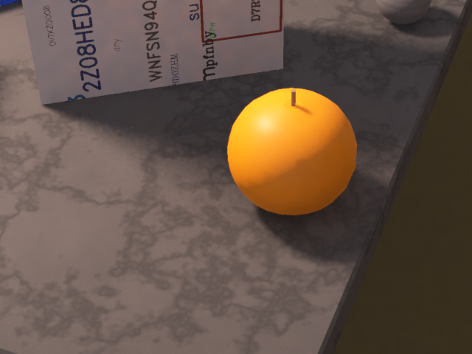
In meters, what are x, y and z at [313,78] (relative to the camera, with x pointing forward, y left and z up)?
(0.688, -0.053, 0.067)

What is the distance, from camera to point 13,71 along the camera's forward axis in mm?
701

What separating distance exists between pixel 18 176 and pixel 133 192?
0.074 m

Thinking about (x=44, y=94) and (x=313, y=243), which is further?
(x=44, y=94)

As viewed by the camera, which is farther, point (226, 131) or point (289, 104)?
point (226, 131)

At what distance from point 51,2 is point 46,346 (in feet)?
0.721

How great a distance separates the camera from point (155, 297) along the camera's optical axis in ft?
1.794

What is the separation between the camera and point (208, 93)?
67.8 centimetres

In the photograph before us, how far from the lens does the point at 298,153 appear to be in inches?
21.43

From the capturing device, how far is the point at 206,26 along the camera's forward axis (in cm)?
65.9

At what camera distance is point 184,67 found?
0.677 m

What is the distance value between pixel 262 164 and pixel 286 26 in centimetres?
21.4

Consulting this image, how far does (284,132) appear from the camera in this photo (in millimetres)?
547

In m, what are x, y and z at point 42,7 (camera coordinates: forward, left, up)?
(0.622, 0.120, 0.105)

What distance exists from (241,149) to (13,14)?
279mm

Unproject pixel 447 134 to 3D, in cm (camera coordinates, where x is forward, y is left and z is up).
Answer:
(174.8, -36.6, 7.4)

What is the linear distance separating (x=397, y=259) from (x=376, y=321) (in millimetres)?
127

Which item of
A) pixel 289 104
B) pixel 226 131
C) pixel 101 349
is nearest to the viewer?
pixel 101 349

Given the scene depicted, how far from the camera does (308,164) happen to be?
21.48 inches

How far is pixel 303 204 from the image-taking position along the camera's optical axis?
56.0cm

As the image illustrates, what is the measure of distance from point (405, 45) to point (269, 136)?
0.683ft

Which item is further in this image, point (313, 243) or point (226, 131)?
point (226, 131)

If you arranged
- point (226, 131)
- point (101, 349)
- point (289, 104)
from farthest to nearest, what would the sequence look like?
point (226, 131)
point (289, 104)
point (101, 349)
